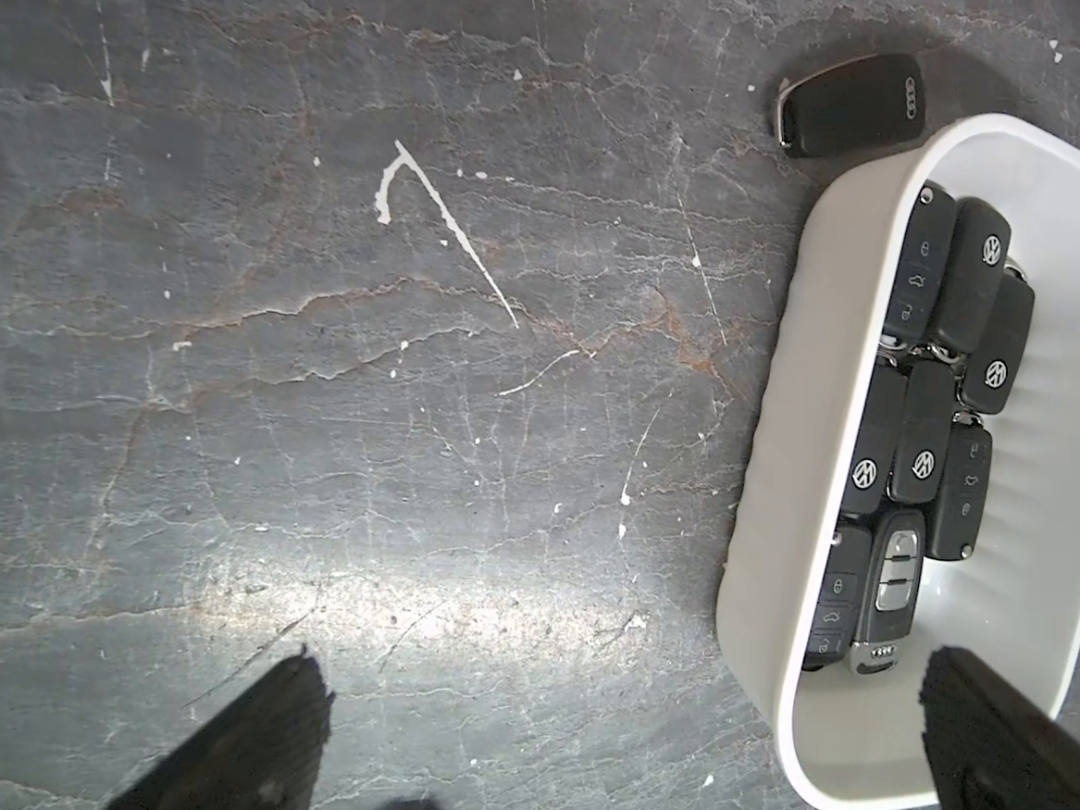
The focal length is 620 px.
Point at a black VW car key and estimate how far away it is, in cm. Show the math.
Position in the image: (955, 513)
Edges: (945, 560), (972, 424)
Apparent size = √((972 − 945)² + (560 − 424)²) = 139 px
Physical size ≈ 6.4 cm
Depth = focal length × physical size / apparent size = 620 × 6.4 / 139 = 28.5 cm
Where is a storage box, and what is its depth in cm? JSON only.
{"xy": [1005, 605], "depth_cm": 30.3}
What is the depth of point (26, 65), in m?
0.164
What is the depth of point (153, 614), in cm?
19.2
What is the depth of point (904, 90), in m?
0.255
